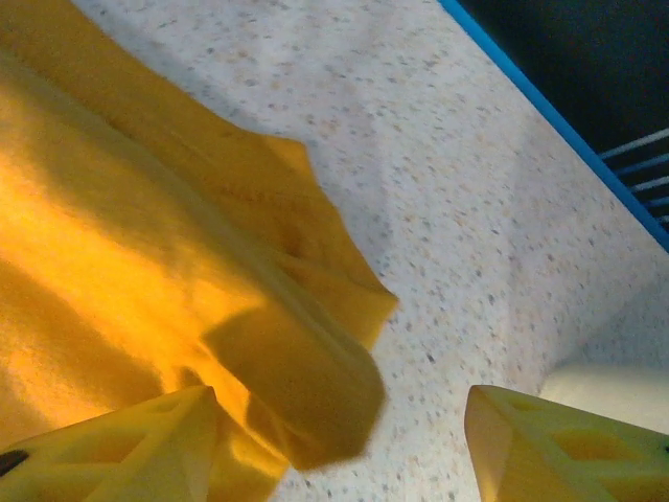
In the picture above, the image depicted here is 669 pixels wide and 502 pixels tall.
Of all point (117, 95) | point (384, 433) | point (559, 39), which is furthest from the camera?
point (559, 39)

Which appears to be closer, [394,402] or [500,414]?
[500,414]

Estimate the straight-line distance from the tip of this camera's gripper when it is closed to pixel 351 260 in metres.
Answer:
0.07

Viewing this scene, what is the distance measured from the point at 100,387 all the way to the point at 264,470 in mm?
54

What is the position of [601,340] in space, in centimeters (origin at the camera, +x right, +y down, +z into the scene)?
(15.3, 4.9, 23.4)

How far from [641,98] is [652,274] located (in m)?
0.11

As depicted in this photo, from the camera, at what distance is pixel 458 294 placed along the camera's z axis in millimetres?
191

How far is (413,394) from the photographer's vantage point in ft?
0.56

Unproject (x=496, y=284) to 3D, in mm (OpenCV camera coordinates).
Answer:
(79, 15, 202)

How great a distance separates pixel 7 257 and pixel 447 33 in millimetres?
214

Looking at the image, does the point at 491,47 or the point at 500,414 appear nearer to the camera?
the point at 500,414

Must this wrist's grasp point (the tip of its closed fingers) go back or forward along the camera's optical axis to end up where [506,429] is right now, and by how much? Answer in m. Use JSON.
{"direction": "back", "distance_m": 0.020}

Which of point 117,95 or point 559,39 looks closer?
point 117,95

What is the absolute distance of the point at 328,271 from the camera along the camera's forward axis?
147mm

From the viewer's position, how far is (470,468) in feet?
0.59

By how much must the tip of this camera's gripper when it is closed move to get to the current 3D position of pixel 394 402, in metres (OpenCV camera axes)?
(0.023, 0.026, 0.075)

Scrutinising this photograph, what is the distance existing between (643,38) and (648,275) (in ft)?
0.47

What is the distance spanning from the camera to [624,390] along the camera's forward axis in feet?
0.58

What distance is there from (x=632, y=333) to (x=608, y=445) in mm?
228

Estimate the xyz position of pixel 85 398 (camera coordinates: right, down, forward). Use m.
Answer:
(-0.068, 0.039, 0.110)

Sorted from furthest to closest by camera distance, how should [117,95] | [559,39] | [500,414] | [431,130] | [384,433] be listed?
1. [559,39]
2. [431,130]
3. [384,433]
4. [117,95]
5. [500,414]

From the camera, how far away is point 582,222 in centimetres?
24.1

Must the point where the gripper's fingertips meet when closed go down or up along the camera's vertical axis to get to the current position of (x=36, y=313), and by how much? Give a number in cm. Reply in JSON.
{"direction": "up", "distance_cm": 1.9}

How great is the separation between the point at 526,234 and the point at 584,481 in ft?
0.59

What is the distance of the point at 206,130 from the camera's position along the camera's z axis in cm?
14.6

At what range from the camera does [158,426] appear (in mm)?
72

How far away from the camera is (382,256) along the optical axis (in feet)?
0.57
